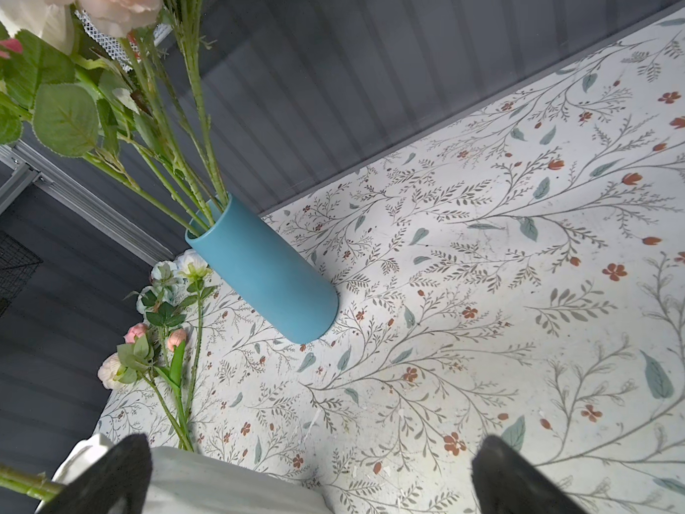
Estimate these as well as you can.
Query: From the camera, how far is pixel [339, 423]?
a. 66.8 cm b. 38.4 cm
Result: b
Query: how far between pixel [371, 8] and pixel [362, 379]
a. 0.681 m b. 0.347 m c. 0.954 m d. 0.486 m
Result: d
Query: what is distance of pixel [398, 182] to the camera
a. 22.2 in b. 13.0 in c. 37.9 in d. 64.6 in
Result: a
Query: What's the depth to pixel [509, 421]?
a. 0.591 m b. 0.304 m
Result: b
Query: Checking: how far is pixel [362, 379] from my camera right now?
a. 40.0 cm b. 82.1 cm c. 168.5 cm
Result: a
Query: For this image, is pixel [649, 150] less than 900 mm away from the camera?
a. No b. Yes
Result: b
